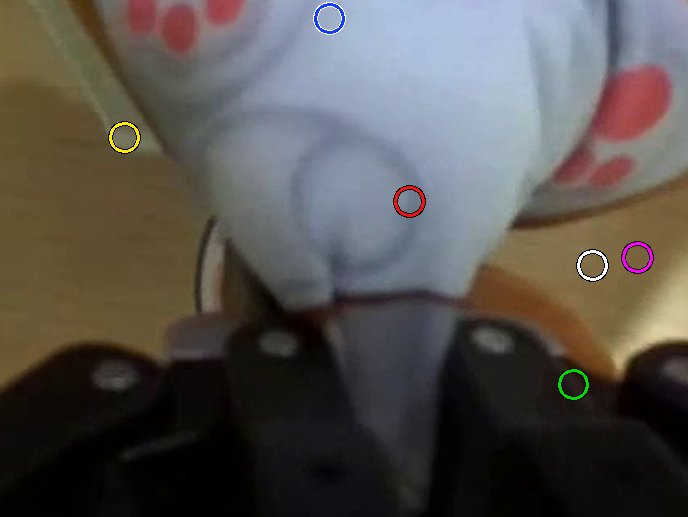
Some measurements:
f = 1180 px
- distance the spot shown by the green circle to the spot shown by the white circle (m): 0.155
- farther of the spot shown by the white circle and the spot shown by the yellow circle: spot shown by the white circle
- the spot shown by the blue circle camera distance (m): 0.134
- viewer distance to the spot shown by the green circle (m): 0.128
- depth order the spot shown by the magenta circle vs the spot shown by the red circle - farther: spot shown by the magenta circle
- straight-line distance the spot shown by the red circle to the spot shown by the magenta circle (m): 0.153
